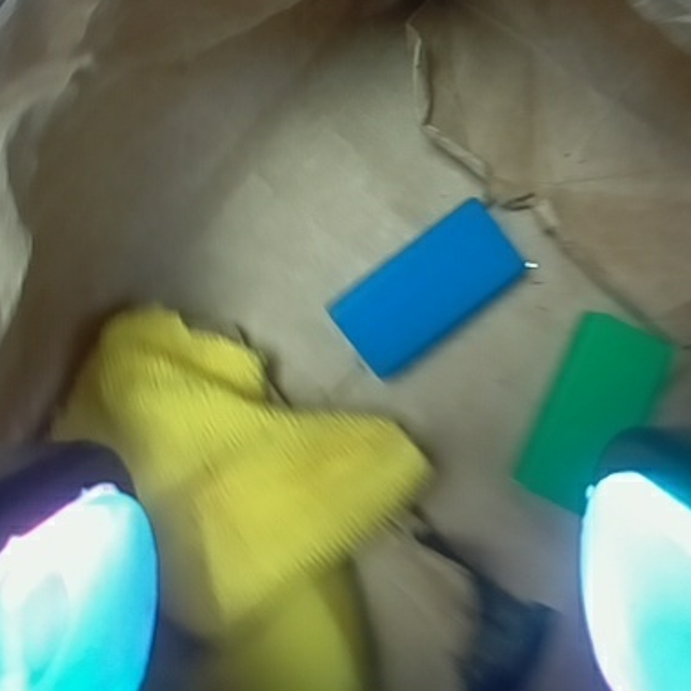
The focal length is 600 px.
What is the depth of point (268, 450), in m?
0.181
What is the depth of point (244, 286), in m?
0.214
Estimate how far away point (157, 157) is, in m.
0.200
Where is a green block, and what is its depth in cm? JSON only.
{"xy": [593, 406], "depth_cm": 18.4}
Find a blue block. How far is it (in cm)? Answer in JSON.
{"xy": [426, 286], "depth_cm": 19.2}
